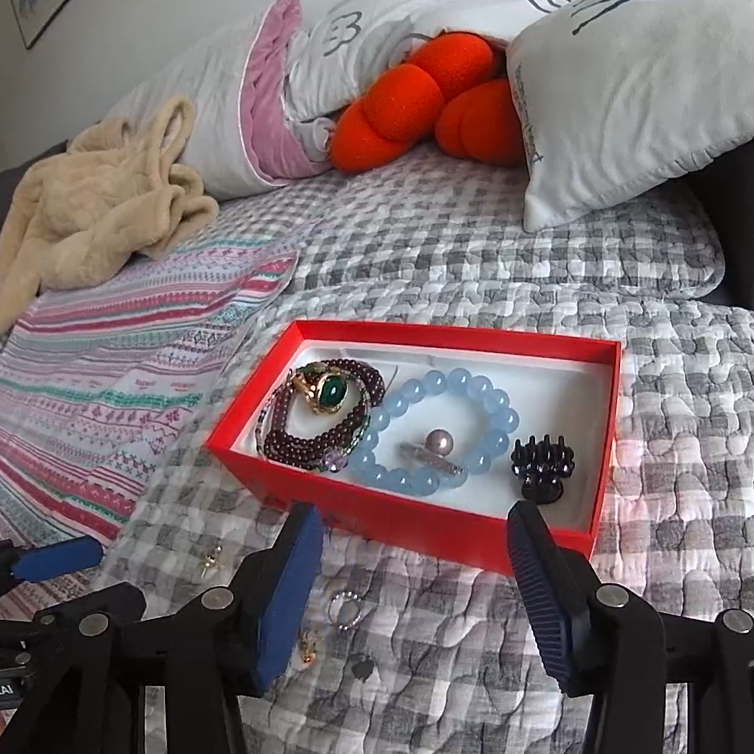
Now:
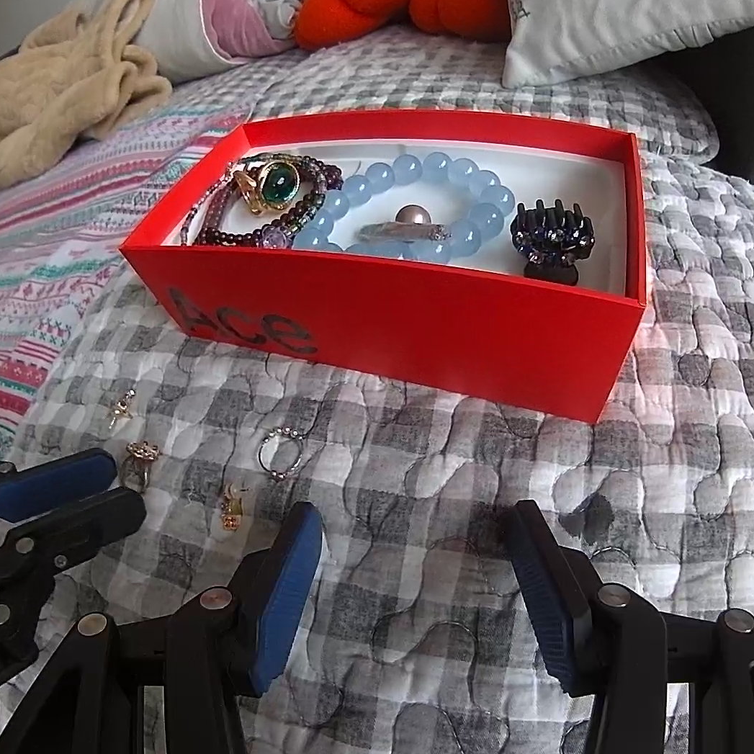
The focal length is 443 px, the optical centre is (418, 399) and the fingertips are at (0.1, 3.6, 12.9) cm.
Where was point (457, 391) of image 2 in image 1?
[477, 566]
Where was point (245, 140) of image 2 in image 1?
[299, 336]
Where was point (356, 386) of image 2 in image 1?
[401, 560]
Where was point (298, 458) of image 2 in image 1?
[358, 615]
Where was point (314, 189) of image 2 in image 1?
[361, 404]
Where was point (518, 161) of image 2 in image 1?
[524, 371]
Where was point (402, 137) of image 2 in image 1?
[430, 347]
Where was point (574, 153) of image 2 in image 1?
[570, 360]
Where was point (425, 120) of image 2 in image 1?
[449, 335]
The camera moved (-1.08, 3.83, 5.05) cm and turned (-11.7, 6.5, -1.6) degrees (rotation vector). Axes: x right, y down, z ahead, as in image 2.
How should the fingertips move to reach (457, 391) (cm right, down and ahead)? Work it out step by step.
Same point in image 1: (477, 566)
Lens distortion: too large to triangulate
Estimated depth ≈ 14.9 cm
Right of the camera = (x - centre x) * depth / focal length = (457 - 418) * 14.9 / 443 = 1.3 cm
Down from the camera = (y - centre y) * depth / focal length = (391 - 399) * 14.9 / 443 = -0.3 cm
From the fingertips = (right, down, depth) - fingertips = (1.3, -0.3, 14.9) - (0.1, 3.6, 12.9) = (1.2, -3.9, 2.0) cm
If I closed now, would that point be between the fingertips? no
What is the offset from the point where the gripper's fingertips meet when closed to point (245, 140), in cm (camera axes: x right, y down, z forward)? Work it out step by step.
Same point in image 1: (299, 336)
Lens distortion: too large to triangulate
Estimated depth ≈ 17.9 cm
Right of the camera ≈ -8.5 cm
Down from the camera ≈ -12.7 cm
From the fingertips = (right, down, depth) - fingertips = (-8.5, -12.7, 17.9) - (0.1, 3.6, 12.9) = (-8.6, -16.3, 5.0) cm
If I closed now, would that point be between the fingertips? no
